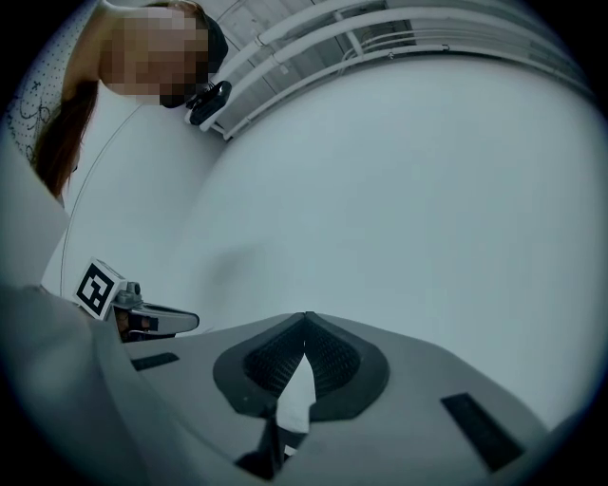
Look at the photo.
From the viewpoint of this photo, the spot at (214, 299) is 0.348m away.
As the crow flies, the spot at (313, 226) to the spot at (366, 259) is 0.112m.
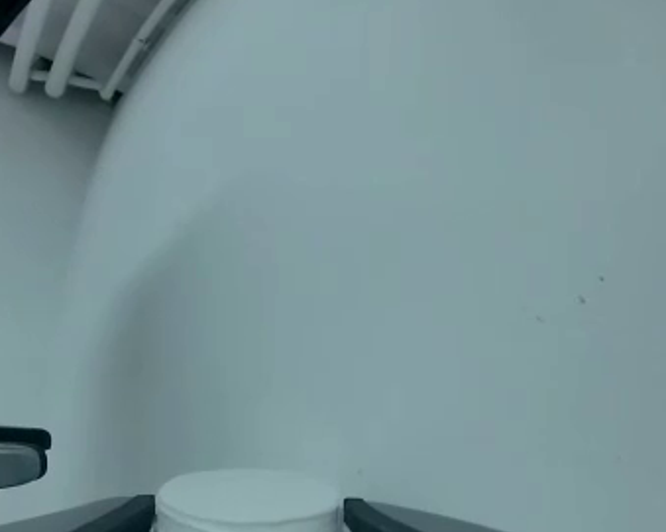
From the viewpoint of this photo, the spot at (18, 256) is 0.668m away.
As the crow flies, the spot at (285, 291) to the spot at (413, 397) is 0.085m.
